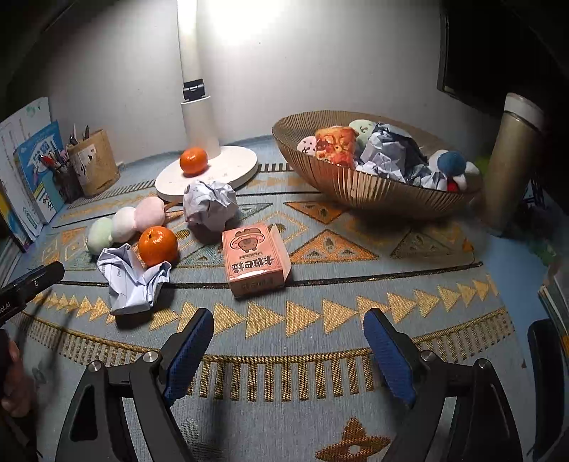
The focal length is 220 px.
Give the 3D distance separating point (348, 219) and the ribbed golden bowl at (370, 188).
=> approx. 70mm
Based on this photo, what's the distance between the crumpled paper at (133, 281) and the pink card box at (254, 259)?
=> approx. 108mm
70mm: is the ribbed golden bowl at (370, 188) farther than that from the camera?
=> yep
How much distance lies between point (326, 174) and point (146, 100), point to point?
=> approx. 380mm
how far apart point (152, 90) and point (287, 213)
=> approx. 353mm
